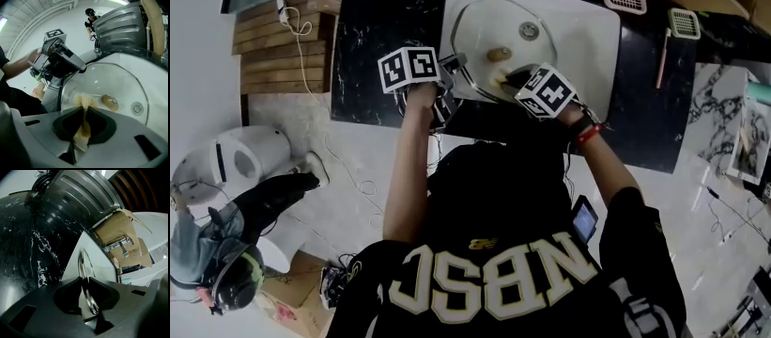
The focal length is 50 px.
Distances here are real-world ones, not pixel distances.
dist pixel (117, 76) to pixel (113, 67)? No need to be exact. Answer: Roughly 5 centimetres in a straight line.
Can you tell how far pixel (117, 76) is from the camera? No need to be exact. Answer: Estimated at 22 centimetres.
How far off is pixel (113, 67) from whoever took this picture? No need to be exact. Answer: I'd say 22 centimetres.
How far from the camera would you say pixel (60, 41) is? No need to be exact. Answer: I'd estimate 11 centimetres.
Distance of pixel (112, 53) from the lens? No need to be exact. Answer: About 20 centimetres from the camera.
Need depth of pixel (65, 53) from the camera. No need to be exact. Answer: Pixel (65, 53) sits about 11 centimetres away.
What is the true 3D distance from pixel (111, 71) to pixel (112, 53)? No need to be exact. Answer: My estimate is 9 centimetres.
